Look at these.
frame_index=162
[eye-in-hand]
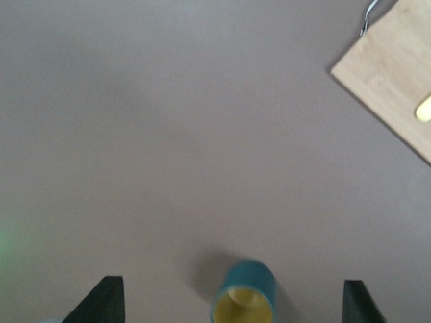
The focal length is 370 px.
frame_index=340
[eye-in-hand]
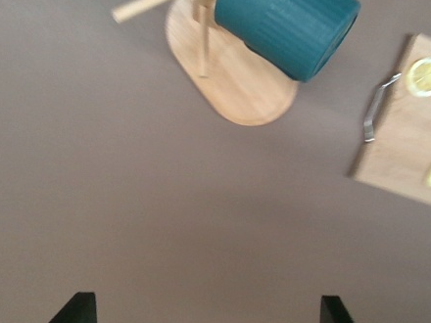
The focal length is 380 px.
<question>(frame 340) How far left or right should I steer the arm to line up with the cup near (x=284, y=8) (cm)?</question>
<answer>Just about 4.9 centimeters to the right.</answer>
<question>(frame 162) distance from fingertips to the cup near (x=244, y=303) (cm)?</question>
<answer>Close to 41.9 centimeters.</answer>
